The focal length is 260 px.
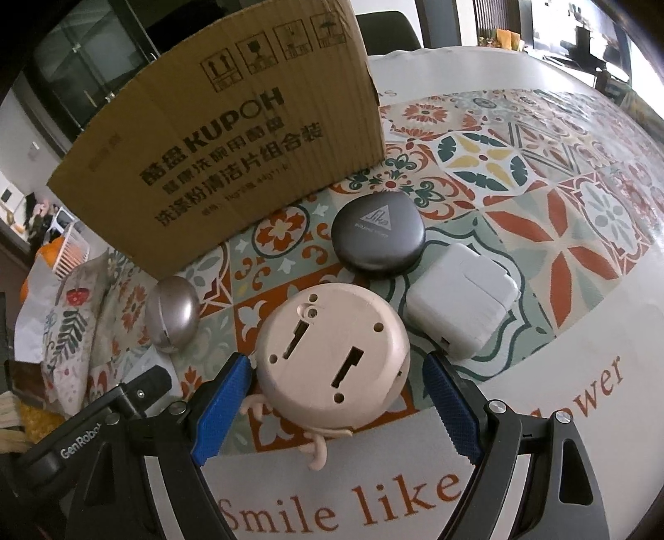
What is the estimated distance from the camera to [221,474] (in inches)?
4.59

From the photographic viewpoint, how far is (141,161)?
11.0 cm

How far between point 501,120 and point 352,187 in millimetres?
199

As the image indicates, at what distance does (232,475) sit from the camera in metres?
0.12

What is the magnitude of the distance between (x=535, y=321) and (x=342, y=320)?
110mm

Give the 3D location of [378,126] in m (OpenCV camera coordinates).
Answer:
(0.031, -0.116, 0.159)

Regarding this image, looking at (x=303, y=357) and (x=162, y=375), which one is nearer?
(x=303, y=357)

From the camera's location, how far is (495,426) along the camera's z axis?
6.0cm

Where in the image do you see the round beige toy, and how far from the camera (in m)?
(332, 357), 0.101 m

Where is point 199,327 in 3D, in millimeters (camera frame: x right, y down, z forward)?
(-102, 31, 170)

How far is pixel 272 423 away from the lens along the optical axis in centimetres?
12.7

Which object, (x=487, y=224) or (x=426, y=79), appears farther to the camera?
(x=426, y=79)

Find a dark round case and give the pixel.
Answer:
(377,233)

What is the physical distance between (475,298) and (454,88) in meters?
0.33

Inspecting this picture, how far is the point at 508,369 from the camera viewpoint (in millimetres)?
106

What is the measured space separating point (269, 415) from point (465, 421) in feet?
0.34

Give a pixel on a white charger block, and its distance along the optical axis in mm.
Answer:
(460, 308), 101 mm

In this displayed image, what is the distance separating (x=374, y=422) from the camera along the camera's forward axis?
11.5 cm

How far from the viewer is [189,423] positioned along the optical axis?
65 mm

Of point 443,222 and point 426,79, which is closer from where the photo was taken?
point 443,222
